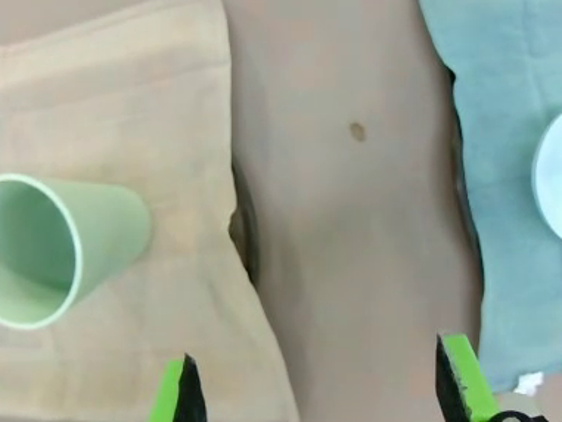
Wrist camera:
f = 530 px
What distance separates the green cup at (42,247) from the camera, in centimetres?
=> approximately 37.2 centimeters
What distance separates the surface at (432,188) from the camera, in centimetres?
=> approximately 43.6 centimeters
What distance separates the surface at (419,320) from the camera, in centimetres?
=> approximately 44.4 centimeters
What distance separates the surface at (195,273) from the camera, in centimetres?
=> approximately 41.7 centimeters
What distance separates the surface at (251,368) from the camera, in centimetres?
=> approximately 42.4 centimeters
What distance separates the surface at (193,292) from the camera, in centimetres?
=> approximately 41.8 centimeters
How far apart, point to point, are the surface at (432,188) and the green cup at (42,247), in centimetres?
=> approximately 31.5 centimeters
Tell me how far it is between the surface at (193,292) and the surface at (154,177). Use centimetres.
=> approximately 9.6 centimeters
